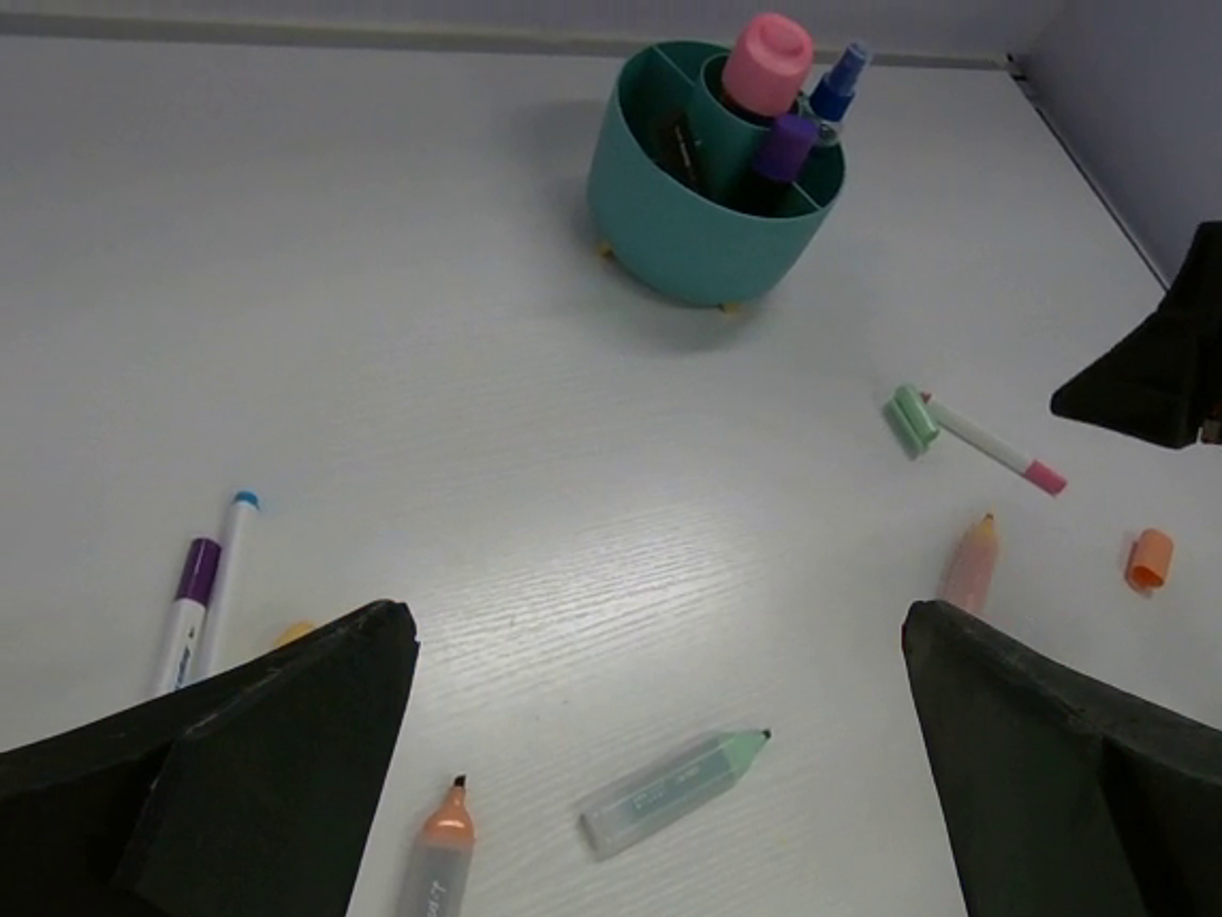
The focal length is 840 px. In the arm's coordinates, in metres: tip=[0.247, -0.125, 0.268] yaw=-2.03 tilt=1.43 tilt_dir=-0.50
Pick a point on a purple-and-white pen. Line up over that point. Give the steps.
Purple-and-white pen: pixel (201, 561)
Where the gripper would land: (483, 849)
Error right in the picture ~ -0.137 m
Error up in the picture ~ 0.108 m
Picture right, in the arm's axes = (cos(yaw), sin(yaw)) = (cos(-2.03), sin(-2.03)) = (-0.443, -0.896)
Picture up, in the arm's axes = (-sin(yaw), cos(yaw)) = (0.896, -0.443)
Move = error right * picture right + error up * picture up = -0.137 * (-0.443, -0.896) + 0.108 * (0.896, -0.443) = (0.157, 0.075) m
Goal = tip + move = (0.247, -0.125) + (0.157, 0.075) = (0.404, -0.050) m
Distance to move = sqrt(0.157**2 + 0.075**2) = 0.174 m
Lined up already (within 0.02 m)? 0.174 >= 0.02, so no
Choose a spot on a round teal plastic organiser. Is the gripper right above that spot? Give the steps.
Round teal plastic organiser: pixel (710, 255)
Where the gripper would land: (483, 849)
Error right in the picture ~ 0.084 m
Error up in the picture ~ 0.325 m
Picture right, in the arm's axes = (cos(yaw), sin(yaw)) = (cos(-2.03), sin(-2.03)) = (-0.443, -0.896)
Picture up, in the arm's axes = (-sin(yaw), cos(yaw)) = (0.896, -0.443)
Move = error right * picture right + error up * picture up = 0.084 * (-0.443, -0.896) + 0.325 * (0.896, -0.443) = (0.254, -0.219) m
Goal = tip + move = (0.247, -0.125) + (0.254, -0.219) = (0.501, -0.344) m
Distance to move = sqrt(0.254**2 + (-0.219)**2) = 0.335 m
Lined up (within 0.02 m)? 0.335 >= 0.02, so no
